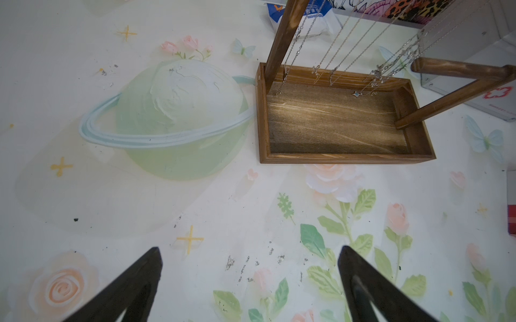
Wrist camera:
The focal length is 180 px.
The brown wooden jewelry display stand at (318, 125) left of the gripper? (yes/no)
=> no
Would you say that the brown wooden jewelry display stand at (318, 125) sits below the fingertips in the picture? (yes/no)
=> no
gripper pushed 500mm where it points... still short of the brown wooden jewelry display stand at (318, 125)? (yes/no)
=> no
